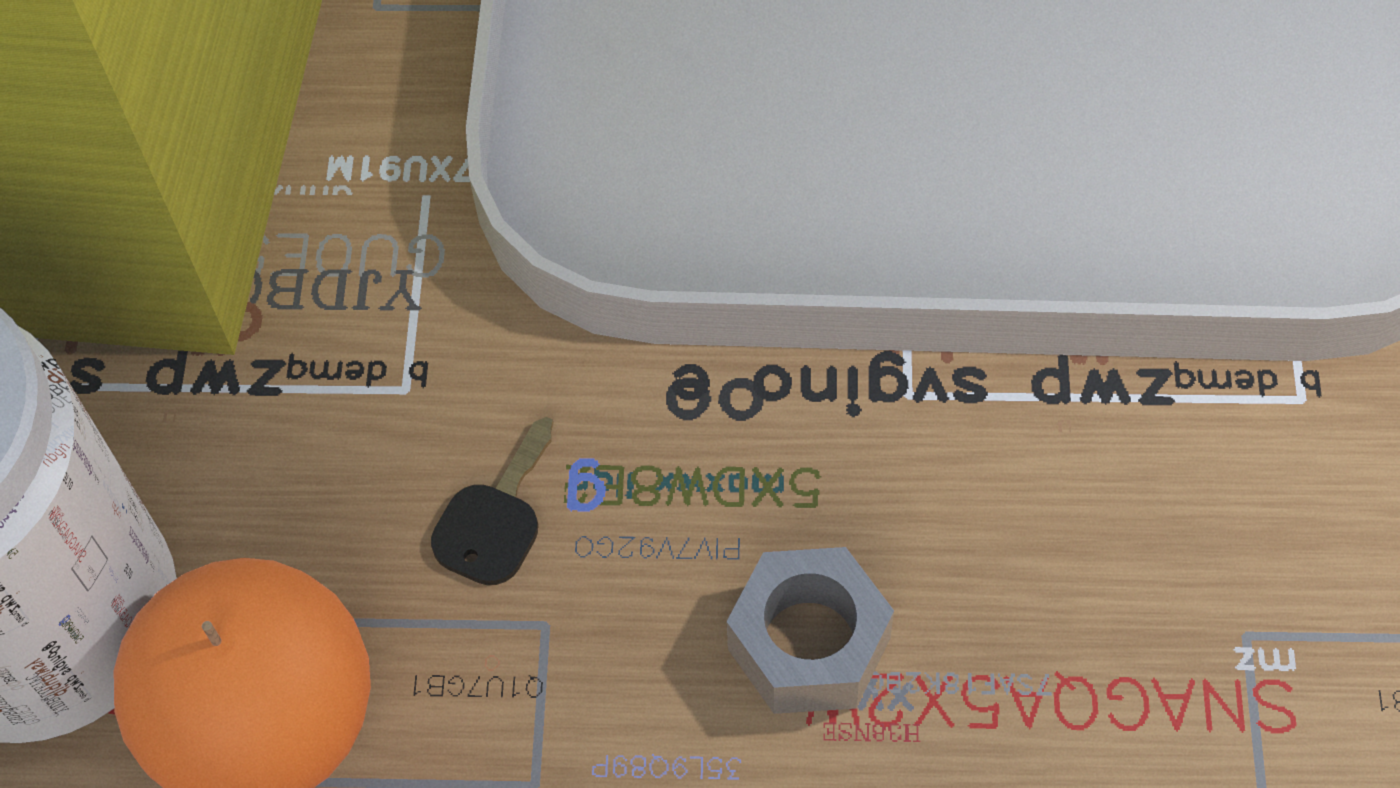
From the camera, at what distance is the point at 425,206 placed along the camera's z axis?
2.117 ft

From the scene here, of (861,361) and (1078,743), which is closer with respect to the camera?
(1078,743)

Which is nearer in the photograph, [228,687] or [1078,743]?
[228,687]

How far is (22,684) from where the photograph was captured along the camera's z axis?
529 mm

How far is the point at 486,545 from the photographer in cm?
58.7

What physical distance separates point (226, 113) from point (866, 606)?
0.227 m

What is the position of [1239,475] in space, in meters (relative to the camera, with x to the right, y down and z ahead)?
(0.153, 0.023, 0.594)

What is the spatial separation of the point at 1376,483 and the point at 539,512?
0.236 m

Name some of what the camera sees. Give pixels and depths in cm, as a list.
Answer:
- nut (824, 587): 56.8 cm

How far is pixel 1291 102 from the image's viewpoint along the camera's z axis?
2.135 feet

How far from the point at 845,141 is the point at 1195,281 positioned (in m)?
0.114

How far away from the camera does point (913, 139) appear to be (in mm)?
648

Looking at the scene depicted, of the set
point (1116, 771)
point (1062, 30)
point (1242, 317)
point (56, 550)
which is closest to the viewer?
point (56, 550)

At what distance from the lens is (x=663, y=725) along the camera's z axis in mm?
564

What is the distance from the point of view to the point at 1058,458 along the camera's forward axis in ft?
1.964

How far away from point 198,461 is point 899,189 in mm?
223

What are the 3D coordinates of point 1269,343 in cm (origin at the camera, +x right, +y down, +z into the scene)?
(16.3, -1.4, 60.3)

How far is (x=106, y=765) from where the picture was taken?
1.848 feet
